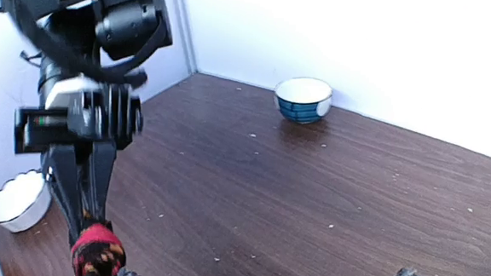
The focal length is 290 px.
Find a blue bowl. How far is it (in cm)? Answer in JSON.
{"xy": [301, 102], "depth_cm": 52.5}
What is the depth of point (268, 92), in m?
0.707
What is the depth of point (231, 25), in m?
0.720
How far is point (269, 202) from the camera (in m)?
0.424
